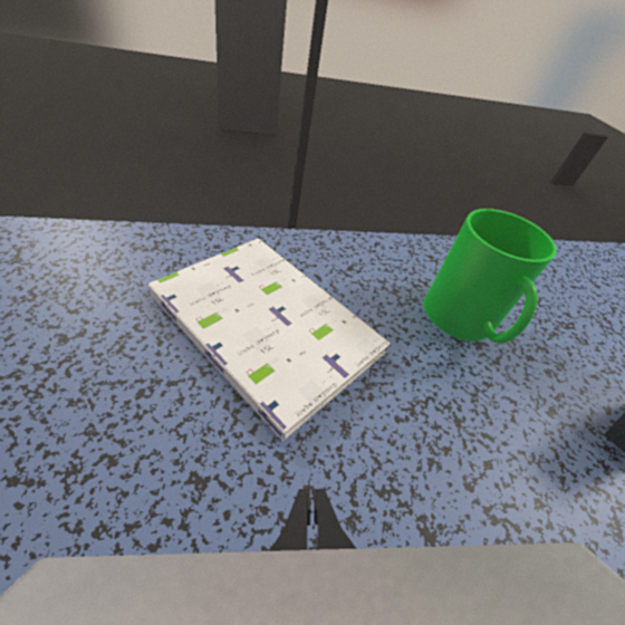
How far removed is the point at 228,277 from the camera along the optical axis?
391 mm

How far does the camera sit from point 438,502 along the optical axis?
0.279 meters

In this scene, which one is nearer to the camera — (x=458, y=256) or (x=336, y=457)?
(x=336, y=457)

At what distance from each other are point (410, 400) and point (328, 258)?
0.696ft

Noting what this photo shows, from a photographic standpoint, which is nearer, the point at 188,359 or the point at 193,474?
the point at 193,474

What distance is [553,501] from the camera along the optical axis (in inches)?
11.56

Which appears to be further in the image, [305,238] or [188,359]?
[305,238]

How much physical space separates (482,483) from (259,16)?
2690 mm

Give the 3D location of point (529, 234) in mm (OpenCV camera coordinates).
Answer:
(227, -81, 378)

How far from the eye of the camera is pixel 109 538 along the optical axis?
232 millimetres

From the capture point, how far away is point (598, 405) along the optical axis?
37.0 centimetres

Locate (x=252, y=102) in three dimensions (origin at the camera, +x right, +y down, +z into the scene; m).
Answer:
(-0.410, -1.444, 2.474)

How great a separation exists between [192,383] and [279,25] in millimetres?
2604

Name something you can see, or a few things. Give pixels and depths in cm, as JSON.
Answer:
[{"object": "book", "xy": [269, 332], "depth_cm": 34.8}, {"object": "mug", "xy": [489, 277], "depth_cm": 34.4}]

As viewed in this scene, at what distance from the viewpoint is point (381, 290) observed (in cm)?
44.1

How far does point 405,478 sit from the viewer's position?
0.945 ft

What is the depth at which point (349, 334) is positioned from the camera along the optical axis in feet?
1.189

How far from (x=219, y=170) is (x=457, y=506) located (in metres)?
2.246
